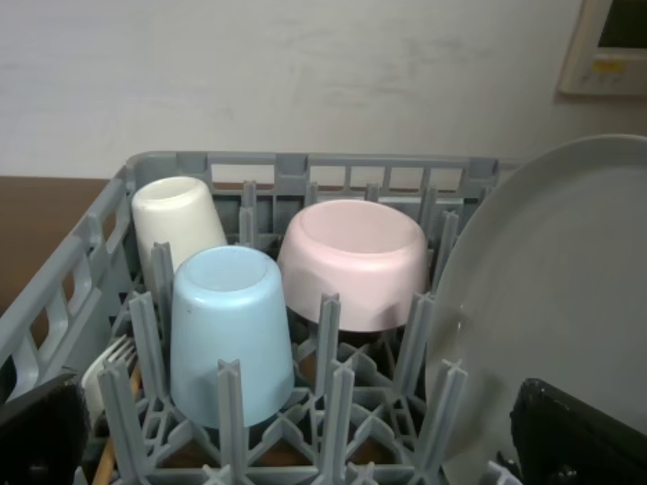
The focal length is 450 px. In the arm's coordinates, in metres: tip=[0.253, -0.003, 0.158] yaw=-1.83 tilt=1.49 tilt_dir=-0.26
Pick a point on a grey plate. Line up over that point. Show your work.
Grey plate: at (590, 301)
Going straight down, the gripper lands: below the picture
Offset right in the picture ≈ 0.133 m
Offset up in the picture ≈ 0.098 m
Picture right, in the arm's axes = (cos(yaw), sin(yaw)) = (cos(-1.83), sin(-1.83)) = (-0.256, -0.967)
Picture up, in the arm's axes = (-sin(yaw), cos(yaw)) = (0.967, -0.256)
Move = offset right × picture right + offset up × picture up = 0.133 × (-0.256, -0.967) + 0.098 × (0.967, -0.256) = (0.061, -0.154) m
Goal = tip + move = (0.253, -0.003) + (0.061, -0.154) = (0.314, -0.157) m
Distance to move = √(0.061² + (-0.154)²) = 0.166 m
Lined up already (within 0.02 m)? 0.166 ≥ 0.02, so no
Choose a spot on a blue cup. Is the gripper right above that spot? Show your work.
Blue cup: at (227, 311)
Going straight down, the gripper lands: below the picture
Offset right in the picture ≈ -0.034 m
Offset up in the picture ≈ 0.109 m
Picture right, in the arm's axes = (cos(yaw), sin(yaw)) = (cos(-1.83), sin(-1.83)) = (-0.256, -0.967)
Picture up, in the arm's axes = (-sin(yaw), cos(yaw)) = (0.967, -0.256)
Move = offset right × picture right + offset up × picture up = -0.034 × (-0.256, -0.967) + 0.109 × (0.967, -0.256) = (0.114, 0.005) m
Goal = tip + move = (0.253, -0.003) + (0.114, 0.005) = (0.367, 0.002) m
Distance to move = √(0.114² + 0.005²) = 0.114 m
Lined up (within 0.02 m)? 0.114 ≥ 0.02, so no
